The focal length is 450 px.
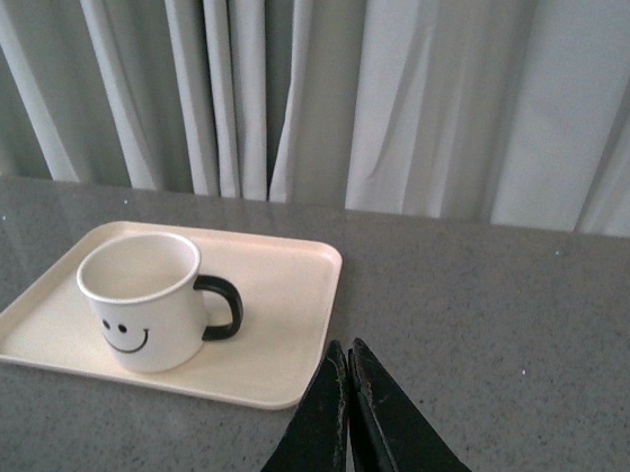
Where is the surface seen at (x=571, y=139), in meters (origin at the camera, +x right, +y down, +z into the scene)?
(0.277, -0.105, 0.487)

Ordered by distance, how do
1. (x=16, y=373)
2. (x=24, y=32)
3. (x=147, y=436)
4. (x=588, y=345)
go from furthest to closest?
(x=24, y=32) > (x=588, y=345) > (x=16, y=373) > (x=147, y=436)

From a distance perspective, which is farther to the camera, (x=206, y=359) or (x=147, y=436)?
(x=206, y=359)

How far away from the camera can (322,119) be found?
0.566 metres

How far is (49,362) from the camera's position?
37.8 cm

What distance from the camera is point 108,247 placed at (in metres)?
0.369

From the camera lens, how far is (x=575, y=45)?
1.435 feet

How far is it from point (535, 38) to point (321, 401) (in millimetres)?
497

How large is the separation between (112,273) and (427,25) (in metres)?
0.374

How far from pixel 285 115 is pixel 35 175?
1.478 ft

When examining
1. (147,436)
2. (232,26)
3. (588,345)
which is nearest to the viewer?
(147,436)

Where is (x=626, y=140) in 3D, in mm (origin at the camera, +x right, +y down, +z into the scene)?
(332, -102, 481)

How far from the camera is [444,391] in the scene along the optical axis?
359mm

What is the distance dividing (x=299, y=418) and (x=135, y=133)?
0.612m

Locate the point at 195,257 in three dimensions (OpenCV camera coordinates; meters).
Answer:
(-0.097, 0.017, 0.361)

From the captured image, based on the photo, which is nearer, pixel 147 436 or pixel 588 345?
pixel 147 436

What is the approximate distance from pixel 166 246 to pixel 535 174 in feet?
1.370

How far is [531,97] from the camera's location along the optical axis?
1.580ft

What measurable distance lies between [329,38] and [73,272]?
385mm

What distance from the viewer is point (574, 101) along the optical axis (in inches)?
18.31

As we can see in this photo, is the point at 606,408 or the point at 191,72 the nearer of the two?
the point at 606,408

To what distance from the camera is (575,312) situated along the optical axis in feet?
1.444

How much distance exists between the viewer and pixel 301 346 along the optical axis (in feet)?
1.307
